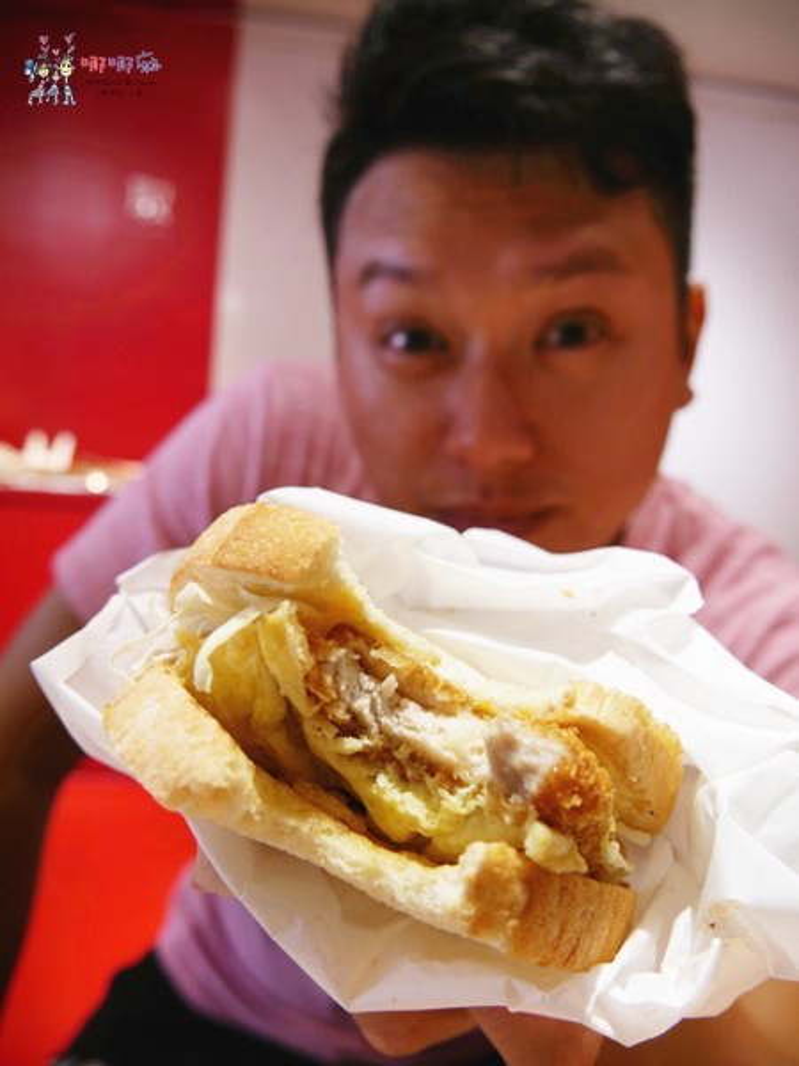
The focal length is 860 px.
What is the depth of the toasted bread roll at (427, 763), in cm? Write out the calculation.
Opposite edges: (171, 577), (668, 822)
Actual span ≈ 15.3 cm
Apparent span = √((668 − 171)² + (822 − 577)²) = 554 px
Distance = focal length × actual span ÷ apparent span = 860 × 15.3 ÷ 554 = 23.8 cm
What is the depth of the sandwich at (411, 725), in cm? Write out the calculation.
Opposite edges: (171, 583), (666, 824)
Actual span ≈ 15.2 cm
Apparent span = √((666 − 171)² + (824 − 583)²) = 551 px
Distance = focal length × actual span ÷ apparent span = 860 × 15.2 ÷ 551 = 23.7 cm
